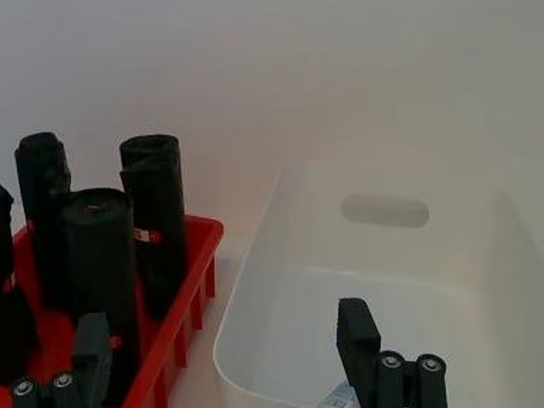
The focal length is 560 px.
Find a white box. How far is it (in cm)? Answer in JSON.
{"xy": [435, 248], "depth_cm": 51.3}
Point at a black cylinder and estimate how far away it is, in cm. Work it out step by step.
Pixel: (97, 218)
Edges: (69, 300), (135, 296)
Apparent size = sqrt((135 - 69)^2 + (300 - 296)^2) = 66 px
Actual size: about 4.2 cm
Depth = focal length * actual size / apparent size = 560 * 4.2 / 66 = 35.6 cm
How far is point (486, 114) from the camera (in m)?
0.504
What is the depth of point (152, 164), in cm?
42.5
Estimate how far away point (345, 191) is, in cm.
52.6
